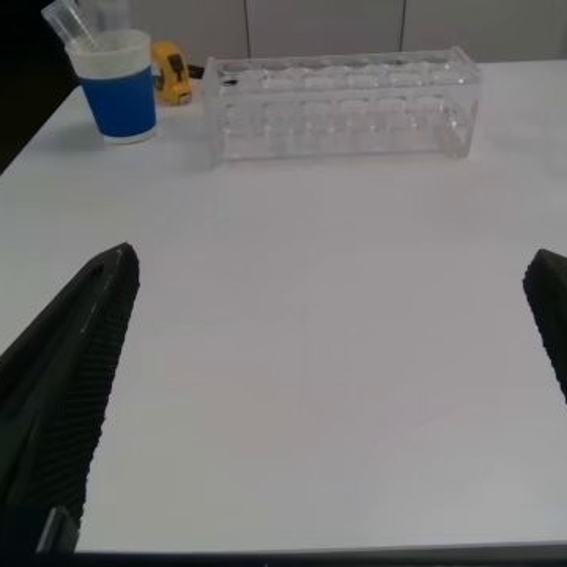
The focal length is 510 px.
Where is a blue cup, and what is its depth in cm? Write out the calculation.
Location: (112, 71)
Edges: (107, 33), (116, 143)
Apparent size = √((116 − 107)² + (143 − 33)²) = 110 px
Real size ≈ 10.2 cm
Depth = focal length × real size / apparent size = 510 × 10.2 / 110 = 47.3 cm
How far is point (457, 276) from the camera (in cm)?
34.0
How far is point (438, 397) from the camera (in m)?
0.269
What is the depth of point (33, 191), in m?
0.452
